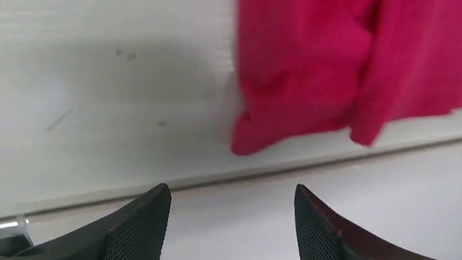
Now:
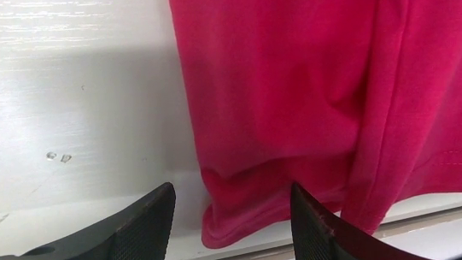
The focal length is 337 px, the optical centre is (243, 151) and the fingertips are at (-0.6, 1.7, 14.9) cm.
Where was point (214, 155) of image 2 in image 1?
[257, 58]
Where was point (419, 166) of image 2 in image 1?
[409, 90]
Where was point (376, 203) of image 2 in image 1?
[378, 118]
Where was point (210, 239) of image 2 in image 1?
[240, 146]
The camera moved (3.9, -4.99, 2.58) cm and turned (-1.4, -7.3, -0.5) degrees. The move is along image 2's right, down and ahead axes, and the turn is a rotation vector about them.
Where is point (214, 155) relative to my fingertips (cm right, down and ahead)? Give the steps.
Match in image 1: (257, 58)
Lens distortion: small
Corrected for the turn = (257, 58) rotated by (1.4, 7.3, 0.5) degrees = (302, 48)
Disparity in y = 48 - 155 = -107 px
Pixels from centre = 48 - 151 = -103 px
Depth = (focal length × move down - pixels from centre × move ahead) / disparity = (337 × (-4.99) - (-103) × 2.58) / (-107) = (-1681.63 - (-265.74)) / (-107) = -1415.89 / (-107) = 13.2 cm
Right of the camera = (x - centre x) × depth / focal length = (214 - 243) × 13.2 / 337 = -1.1 cm
Down from the camera = (y - centre y) × depth / focal length = (155 - 151) × 13.2 / 337 = 0.2 cm
Offset = (right, down, depth) - fingertips = (-1.1, 0.2, 13.2) - (-0.6, 1.7, 14.9) = (-0.5, -1.5, -1.7) cm
Between the fingers? no
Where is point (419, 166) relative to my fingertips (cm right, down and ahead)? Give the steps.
Match in image 1: (409, 90)
Lens distortion: small
Corrected for the turn = (409, 90) rotated by (1.4, 7.3, 0.5) degrees = (468, 78)
Disparity in y = 78 - 166 = -88 px
Pixels from centre = 78 - 151 = -73 px
Depth = (focal length × move down - pixels from centre × move ahead) / disparity = (337 × (-4.99) - (-73) × 2.58) / (-88) = (-1681.63 - (-188.34)) / (-88) = -1493.29 / (-88) = 17.0 cm
Right of the camera = (x - centre x) × depth / focal length = (419 - 243) × 17.0 / 337 = 8.9 cm
Down from the camera = (y - centre y) × depth / focal length = (166 - 151) × 17.0 / 337 = 0.8 cm
Offset = (right, down, depth) - fingertips = (8.9, 0.8, 17.0) - (-0.6, 1.7, 14.9) = (9.5, -0.9, 2.1) cm
Between the fingers? no
